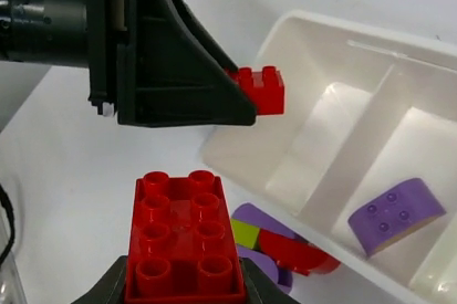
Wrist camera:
Suppose two grippers wait at opposite side edges of the image. Which one, right or left, has the shorter reach to the purple lego at pixel [408, 207]?
A. left B. right
B.
After a vertical flip of this frame, where would the purple lego at pixel [408, 207] appear: left or right?
A. left B. right
B.
If I add a logo on one half, which half makes it overlap the part of the white tray at pixel [388, 107], left or right?
A. right B. left
A.
